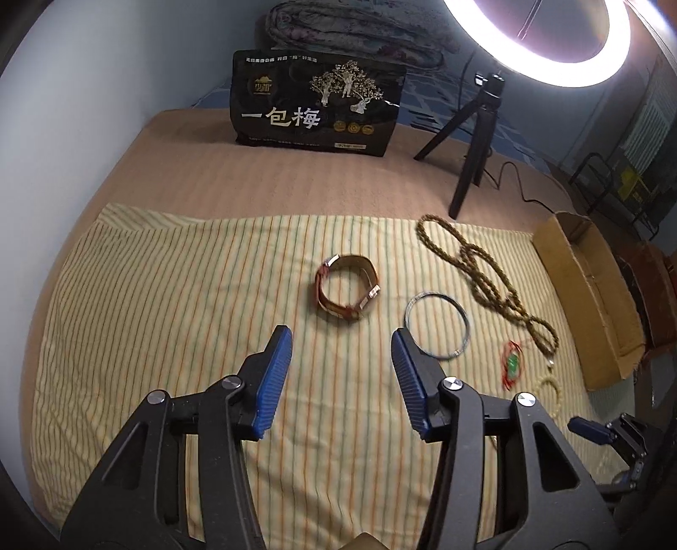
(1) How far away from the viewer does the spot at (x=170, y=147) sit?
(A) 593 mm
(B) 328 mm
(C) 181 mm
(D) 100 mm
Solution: B
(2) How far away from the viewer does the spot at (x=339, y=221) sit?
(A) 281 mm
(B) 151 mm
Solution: A
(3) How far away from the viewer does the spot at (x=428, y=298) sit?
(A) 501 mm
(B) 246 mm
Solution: B
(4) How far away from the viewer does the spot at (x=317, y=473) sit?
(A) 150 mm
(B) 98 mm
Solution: A
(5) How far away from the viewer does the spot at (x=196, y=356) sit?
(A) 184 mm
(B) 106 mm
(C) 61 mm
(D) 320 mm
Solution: A
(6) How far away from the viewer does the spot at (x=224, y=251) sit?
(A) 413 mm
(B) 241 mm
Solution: B
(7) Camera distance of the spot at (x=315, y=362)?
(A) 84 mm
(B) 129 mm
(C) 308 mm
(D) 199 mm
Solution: D
